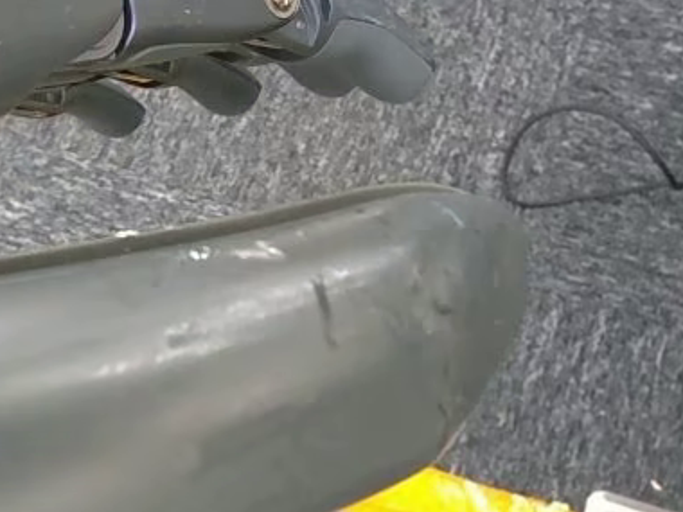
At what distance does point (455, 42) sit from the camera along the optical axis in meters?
0.785

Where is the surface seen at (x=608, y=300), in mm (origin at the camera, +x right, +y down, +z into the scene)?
(230, 40, 728)

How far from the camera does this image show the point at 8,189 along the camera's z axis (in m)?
0.763

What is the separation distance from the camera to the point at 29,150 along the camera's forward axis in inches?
30.35

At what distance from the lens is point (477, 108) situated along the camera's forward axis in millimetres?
770

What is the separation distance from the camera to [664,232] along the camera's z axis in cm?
74.0

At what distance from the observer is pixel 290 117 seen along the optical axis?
0.772 metres

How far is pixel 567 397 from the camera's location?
0.710 meters

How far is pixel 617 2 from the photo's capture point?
0.789 m

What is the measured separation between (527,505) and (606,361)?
14.3 cm

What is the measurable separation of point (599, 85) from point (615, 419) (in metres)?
0.307

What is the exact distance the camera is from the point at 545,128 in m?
0.764

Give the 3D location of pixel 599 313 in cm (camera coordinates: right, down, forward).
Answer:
(22.2, 5.1, 72.5)

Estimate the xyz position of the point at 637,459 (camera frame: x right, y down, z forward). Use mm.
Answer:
(245, 172, 698)

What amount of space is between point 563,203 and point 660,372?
0.168 m
